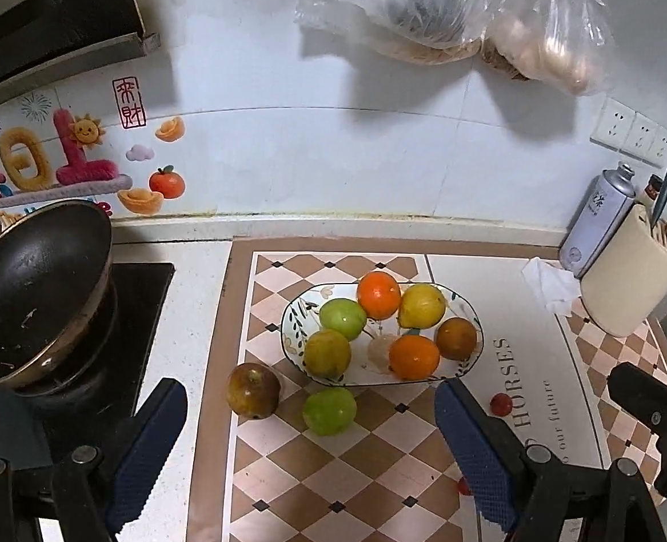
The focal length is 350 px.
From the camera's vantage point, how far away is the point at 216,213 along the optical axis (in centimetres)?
55.9

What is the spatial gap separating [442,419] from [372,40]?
1.253 ft

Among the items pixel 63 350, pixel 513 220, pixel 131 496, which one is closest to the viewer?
pixel 131 496

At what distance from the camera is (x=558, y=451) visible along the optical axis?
35.9 cm

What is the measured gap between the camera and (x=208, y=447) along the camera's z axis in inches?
13.82

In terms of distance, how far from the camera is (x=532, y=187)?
0.541 meters

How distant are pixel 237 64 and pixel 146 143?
18.5 cm

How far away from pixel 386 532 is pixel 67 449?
404 millimetres

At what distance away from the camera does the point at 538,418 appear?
39.4 centimetres

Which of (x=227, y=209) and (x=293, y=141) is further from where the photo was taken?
(x=227, y=209)

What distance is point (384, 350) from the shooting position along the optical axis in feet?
1.479

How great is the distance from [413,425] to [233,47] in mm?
515

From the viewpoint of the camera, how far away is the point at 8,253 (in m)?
0.376

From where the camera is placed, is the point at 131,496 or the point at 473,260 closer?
the point at 131,496

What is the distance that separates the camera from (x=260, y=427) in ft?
1.234

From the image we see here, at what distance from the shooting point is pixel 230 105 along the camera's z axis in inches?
16.52

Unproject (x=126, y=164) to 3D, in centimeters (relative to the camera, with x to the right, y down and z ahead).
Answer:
(-32.4, -17.2, 46.5)

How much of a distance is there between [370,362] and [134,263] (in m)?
0.417

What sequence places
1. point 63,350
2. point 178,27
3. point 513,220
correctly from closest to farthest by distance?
point 63,350 < point 178,27 < point 513,220

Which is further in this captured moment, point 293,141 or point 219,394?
point 293,141

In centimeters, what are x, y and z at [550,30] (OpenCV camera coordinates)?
(24.2, -26.3, 26.0)

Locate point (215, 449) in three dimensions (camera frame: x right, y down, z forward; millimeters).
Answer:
(-134, 206, 351)

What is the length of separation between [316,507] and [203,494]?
127mm
